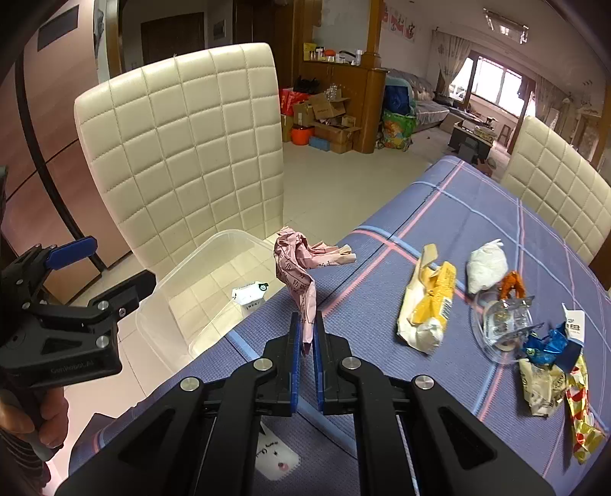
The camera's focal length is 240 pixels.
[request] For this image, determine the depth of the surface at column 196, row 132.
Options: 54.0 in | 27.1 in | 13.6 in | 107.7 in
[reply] 13.6 in
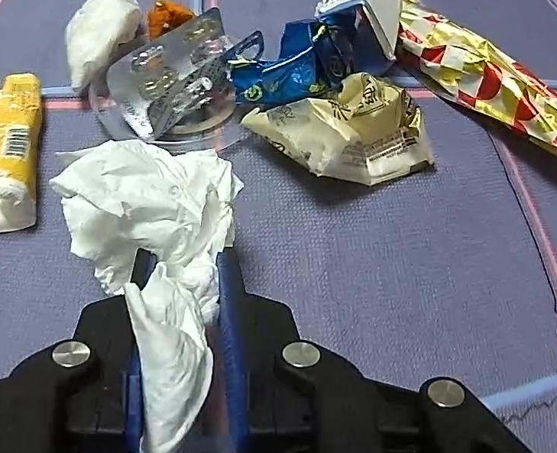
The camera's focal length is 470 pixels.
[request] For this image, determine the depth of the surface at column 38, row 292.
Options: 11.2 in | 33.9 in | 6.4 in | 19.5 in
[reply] 6.4 in
